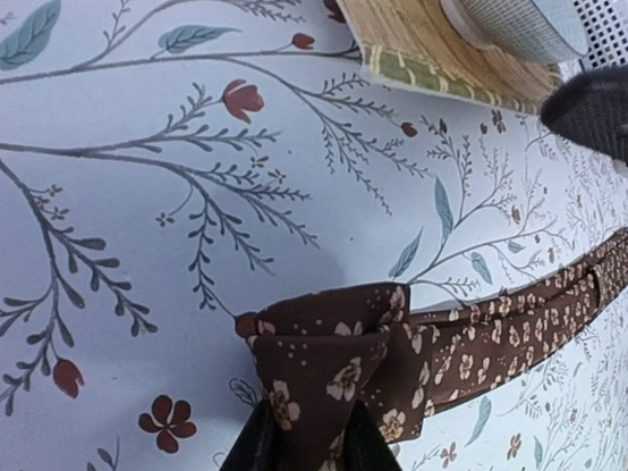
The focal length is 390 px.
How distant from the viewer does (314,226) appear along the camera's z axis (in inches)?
5.25

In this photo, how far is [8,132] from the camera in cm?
8.3

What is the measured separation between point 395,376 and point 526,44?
0.556ft

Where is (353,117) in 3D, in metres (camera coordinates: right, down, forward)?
(0.016, -0.048, 0.151)

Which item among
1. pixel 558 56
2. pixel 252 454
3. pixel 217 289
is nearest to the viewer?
pixel 252 454

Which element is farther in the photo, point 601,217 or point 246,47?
point 601,217

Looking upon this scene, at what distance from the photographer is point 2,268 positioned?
0.079m

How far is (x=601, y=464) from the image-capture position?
0.944ft

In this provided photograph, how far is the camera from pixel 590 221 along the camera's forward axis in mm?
299

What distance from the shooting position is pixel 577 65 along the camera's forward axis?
0.385 m

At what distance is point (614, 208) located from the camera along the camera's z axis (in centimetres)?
37.0

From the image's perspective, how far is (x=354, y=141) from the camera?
0.490 feet

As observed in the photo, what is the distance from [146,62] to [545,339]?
0.815ft

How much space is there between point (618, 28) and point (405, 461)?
0.508 meters

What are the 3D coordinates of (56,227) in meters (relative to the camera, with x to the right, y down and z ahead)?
(-0.070, -0.001, 0.089)

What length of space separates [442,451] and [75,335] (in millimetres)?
157

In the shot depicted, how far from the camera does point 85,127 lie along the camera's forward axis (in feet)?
0.314

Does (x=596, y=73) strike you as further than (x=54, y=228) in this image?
No

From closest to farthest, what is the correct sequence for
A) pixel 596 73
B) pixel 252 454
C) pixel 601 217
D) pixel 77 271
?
1. pixel 596 73
2. pixel 252 454
3. pixel 77 271
4. pixel 601 217

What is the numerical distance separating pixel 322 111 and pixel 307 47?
2.9 cm

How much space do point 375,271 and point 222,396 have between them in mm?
72

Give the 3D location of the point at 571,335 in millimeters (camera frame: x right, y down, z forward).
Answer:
(189, 75, 235)

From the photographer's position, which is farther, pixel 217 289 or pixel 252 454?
pixel 217 289
